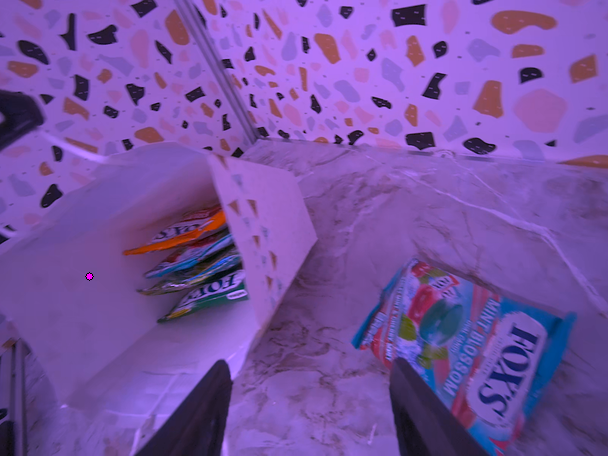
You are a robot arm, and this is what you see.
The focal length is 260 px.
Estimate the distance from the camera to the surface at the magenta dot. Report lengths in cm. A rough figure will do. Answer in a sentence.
The camera is 26 cm from the surface at the magenta dot.
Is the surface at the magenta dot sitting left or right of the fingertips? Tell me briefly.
Left, that's it.
